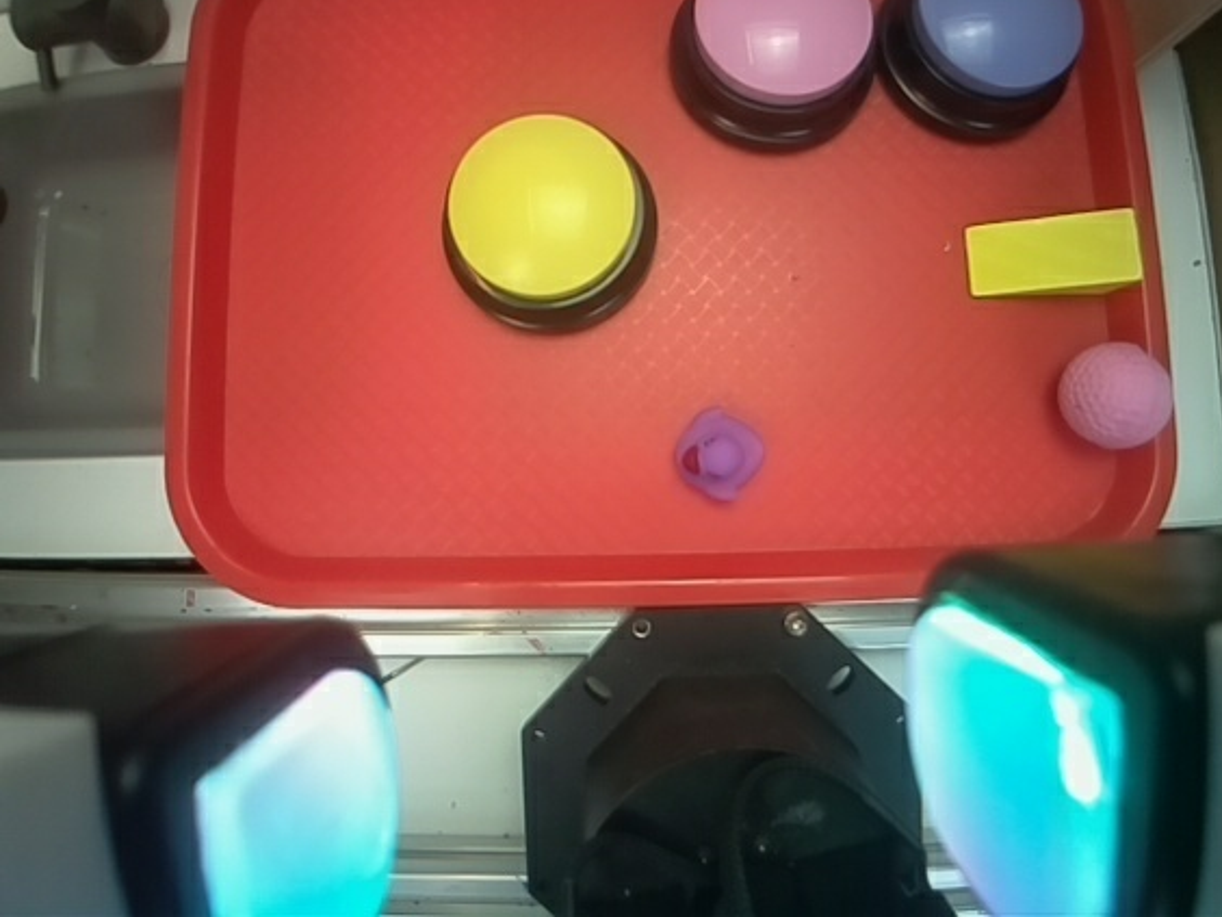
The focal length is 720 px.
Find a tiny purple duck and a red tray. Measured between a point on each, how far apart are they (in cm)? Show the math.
Tiny purple duck: pixel (720, 456), depth ≈ 26.5 cm
Red tray: pixel (328, 465), depth ≈ 28.8 cm
Offset across the image ≈ 15.7 cm
Depth offset = 28.8 - 26.5 = 2.3 cm
Total distance = sqrt(offset across the image^2 + depth offset^2) = sqrt(15.7^2 + 2.3^2) = 15.9 cm
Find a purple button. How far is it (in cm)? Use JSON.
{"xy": [997, 27], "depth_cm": 27.1}
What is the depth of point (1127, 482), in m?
0.288
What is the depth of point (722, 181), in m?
0.298
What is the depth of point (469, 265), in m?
0.264
